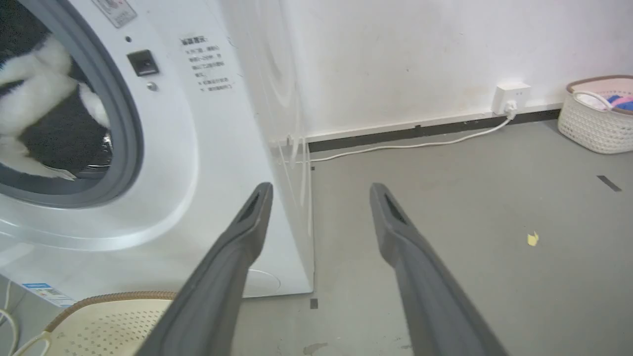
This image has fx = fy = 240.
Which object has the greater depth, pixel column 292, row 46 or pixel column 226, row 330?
It would be pixel column 292, row 46.
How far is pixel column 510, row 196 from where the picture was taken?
Somewhere near 62.8 cm.
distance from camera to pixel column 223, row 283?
Roughly 6.6 cm.
